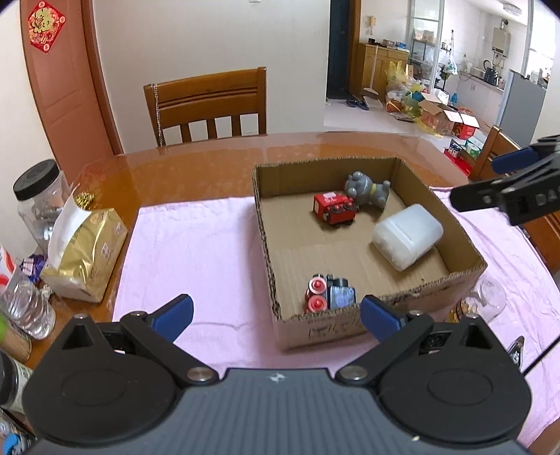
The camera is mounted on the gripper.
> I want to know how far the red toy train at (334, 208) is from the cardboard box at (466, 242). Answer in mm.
183
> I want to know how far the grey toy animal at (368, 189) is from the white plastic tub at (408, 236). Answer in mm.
108
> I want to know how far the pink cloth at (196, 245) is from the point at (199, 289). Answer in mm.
73
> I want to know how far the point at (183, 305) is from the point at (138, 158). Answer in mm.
556
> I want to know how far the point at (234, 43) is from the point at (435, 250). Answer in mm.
1922
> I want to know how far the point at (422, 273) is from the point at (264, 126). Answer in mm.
679
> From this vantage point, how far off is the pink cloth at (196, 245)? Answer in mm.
354
